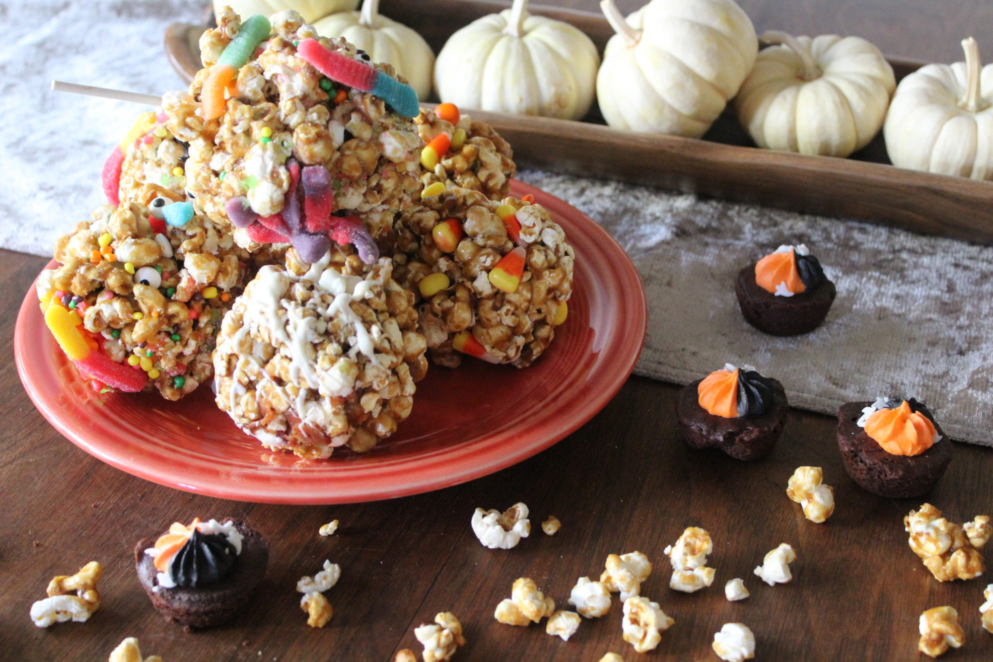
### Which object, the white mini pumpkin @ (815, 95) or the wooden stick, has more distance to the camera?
the white mini pumpkin

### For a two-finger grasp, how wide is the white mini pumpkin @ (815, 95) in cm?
9.4 cm

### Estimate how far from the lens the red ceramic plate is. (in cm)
59.3 cm

